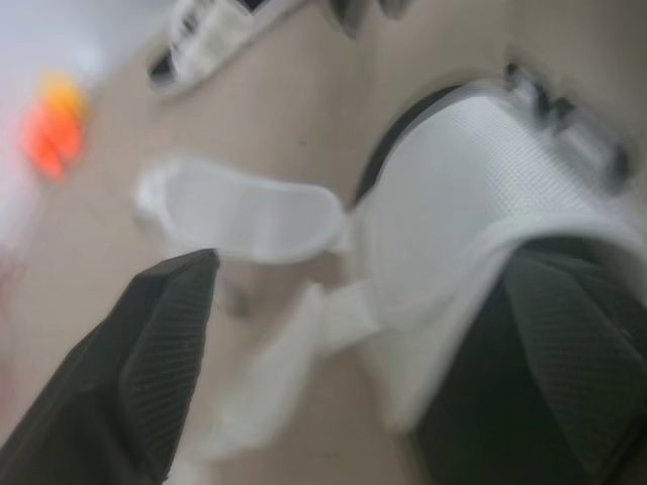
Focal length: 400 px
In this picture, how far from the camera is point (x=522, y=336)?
91 mm.
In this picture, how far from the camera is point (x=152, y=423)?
63 mm.
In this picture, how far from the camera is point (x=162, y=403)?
66 mm.
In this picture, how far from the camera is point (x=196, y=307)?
86 mm.
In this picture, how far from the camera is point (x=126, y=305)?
68 mm.
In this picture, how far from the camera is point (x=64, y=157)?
547 mm.
